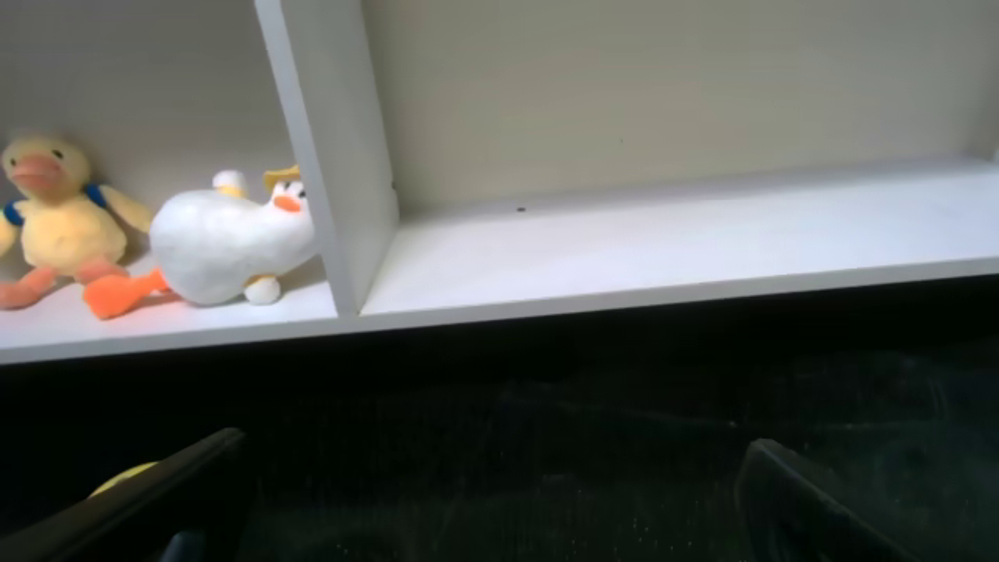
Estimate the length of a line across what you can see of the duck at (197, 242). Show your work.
Real size ≈ 7.4 cm
Opposite edges: (192, 191), (203, 304)
Size in pixels = √((203 − 192)² + (304 − 191)²) = 114 px
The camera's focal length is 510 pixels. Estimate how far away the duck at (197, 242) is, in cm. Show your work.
Distance from the camera = focal length × real size / size in pixels = 510 × 7.4 / 114 = 33.1 cm
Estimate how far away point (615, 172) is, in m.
0.465
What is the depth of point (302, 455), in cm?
33.8
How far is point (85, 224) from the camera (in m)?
0.388
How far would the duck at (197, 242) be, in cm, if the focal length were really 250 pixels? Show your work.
Distance from the camera = focal length × real size / size in pixels = 250 × 7.4 / 114 = 16.2 cm
